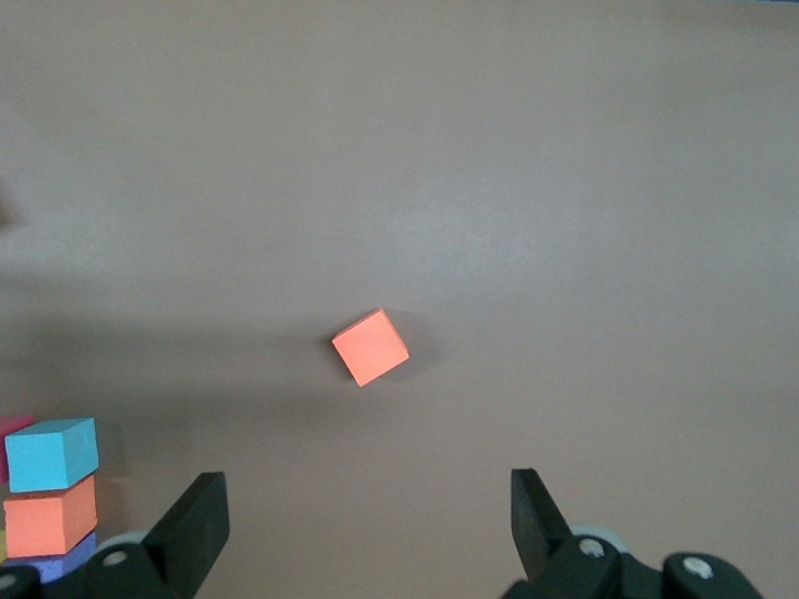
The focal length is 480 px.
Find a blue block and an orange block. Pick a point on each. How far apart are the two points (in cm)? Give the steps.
Blue block: pixel (54, 452), depth ≈ 50.6 cm
Orange block: pixel (48, 523), depth ≈ 51.0 cm
Gap across the image ≈ 7.8 cm
Depth gap = 51.0 - 50.6 = 0.4 cm
Distance = √(gap across the image² + depth gap²) = √(7.8² + 0.4²) = 7.8 cm
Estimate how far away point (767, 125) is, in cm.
58.5
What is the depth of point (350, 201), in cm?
56.7
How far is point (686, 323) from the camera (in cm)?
59.3
